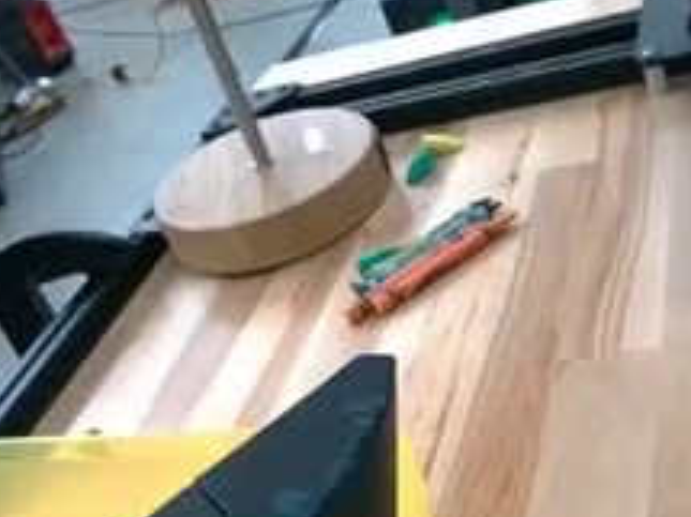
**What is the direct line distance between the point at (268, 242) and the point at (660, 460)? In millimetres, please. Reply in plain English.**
Straight-line distance, the point at (268, 242) to the point at (660, 460): 289 mm.

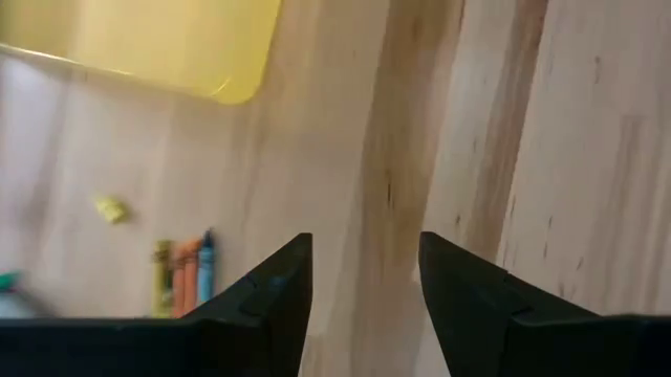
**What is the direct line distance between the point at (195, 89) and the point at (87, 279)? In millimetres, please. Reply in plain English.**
Straight-line distance, the point at (195, 89) to the point at (87, 279): 157 mm.

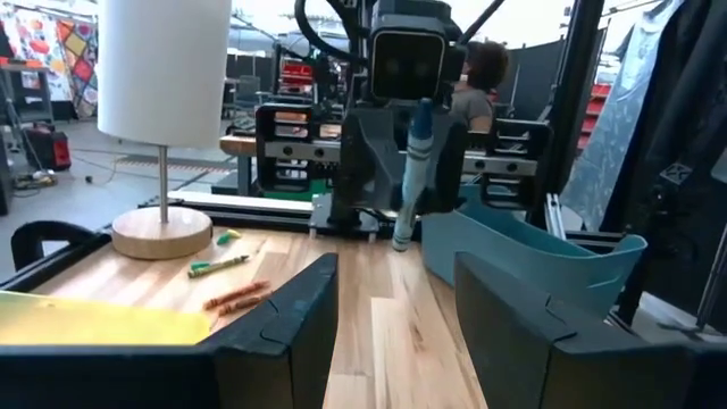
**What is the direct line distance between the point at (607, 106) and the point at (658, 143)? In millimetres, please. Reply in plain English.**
Straight-line distance, the point at (607, 106) to the point at (658, 143): 853 mm.

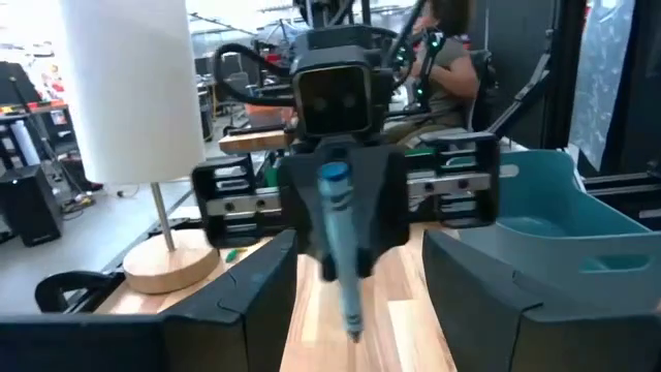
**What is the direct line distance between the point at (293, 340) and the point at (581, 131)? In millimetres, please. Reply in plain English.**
Straight-line distance, the point at (293, 340) to the point at (581, 131): 2879 mm.

